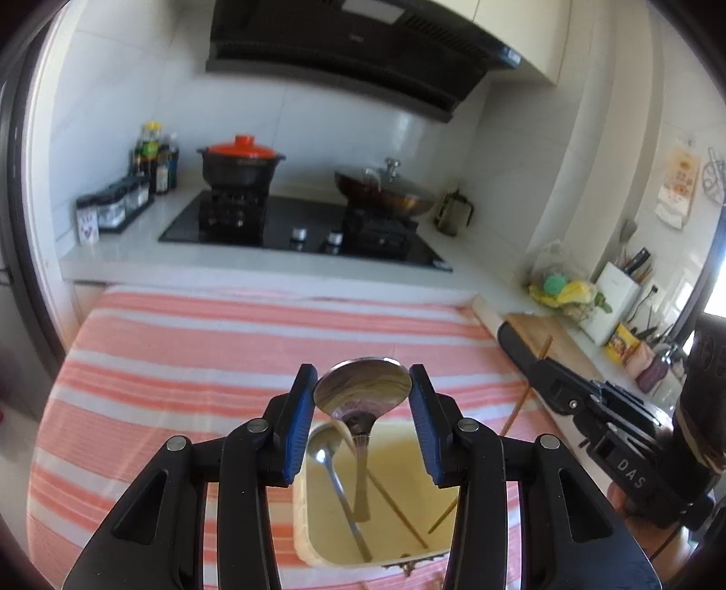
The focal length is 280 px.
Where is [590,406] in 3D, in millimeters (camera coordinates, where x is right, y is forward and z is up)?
(123, 104, -57)

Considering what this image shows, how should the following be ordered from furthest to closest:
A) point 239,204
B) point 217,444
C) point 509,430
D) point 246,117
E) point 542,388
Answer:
point 246,117
point 239,204
point 509,430
point 542,388
point 217,444

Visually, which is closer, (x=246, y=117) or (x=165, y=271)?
(x=165, y=271)

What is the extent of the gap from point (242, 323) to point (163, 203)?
0.55m

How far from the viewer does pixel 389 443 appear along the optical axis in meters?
0.24

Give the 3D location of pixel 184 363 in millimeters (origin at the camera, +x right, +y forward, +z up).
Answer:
(-256, 344, -91)

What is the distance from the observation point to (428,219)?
1.16 m

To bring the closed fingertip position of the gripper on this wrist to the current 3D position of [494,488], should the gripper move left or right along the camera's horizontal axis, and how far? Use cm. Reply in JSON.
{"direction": "right", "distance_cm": 3.3}

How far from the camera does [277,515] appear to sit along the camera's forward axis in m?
0.22

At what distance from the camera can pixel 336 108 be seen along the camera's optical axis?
0.83 m

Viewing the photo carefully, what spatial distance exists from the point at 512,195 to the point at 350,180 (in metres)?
0.58

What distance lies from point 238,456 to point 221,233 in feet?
2.05

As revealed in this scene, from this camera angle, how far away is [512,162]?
80.9 cm

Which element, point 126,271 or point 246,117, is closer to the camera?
point 126,271

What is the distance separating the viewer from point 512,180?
0.82m

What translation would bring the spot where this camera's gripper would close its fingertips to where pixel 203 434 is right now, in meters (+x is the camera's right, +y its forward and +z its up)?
(-0.189, 0.141, -0.127)

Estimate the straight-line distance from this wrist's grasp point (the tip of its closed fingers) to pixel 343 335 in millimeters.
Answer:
373

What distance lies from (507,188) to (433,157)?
344 millimetres

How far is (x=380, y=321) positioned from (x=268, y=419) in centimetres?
48.8

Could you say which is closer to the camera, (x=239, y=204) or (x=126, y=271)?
(x=126, y=271)

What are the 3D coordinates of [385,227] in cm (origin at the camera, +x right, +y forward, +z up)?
(7.4, 78.9, 21.2)

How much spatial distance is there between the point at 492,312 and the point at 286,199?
29.34 inches

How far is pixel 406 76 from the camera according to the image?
691mm

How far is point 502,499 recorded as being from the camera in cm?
4.7

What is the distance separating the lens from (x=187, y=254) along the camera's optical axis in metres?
0.48

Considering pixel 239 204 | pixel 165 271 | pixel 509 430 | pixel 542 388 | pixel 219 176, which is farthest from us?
pixel 239 204

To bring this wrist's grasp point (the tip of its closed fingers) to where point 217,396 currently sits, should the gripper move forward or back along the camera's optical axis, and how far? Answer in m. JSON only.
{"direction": "forward", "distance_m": 0.191}
